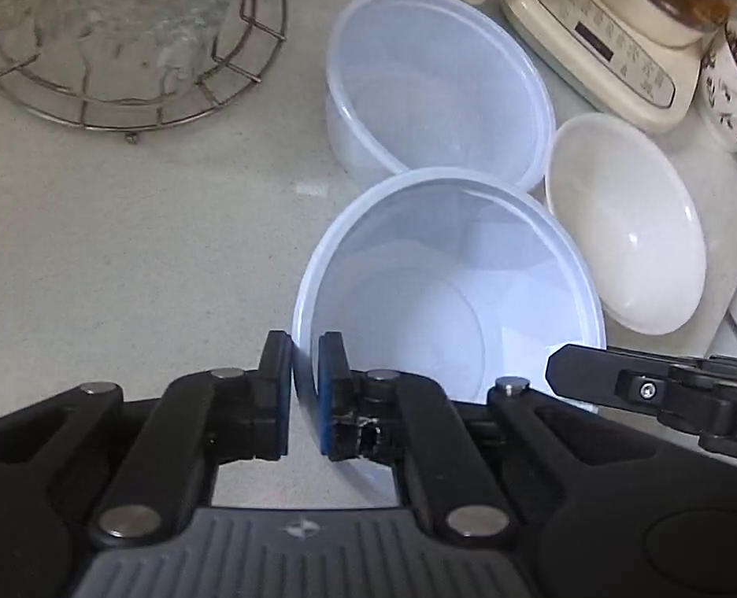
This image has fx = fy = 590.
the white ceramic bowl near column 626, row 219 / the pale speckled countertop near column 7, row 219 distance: 32.7 cm
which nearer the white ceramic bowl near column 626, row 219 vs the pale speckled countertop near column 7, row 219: The pale speckled countertop
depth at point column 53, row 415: 8.3 cm
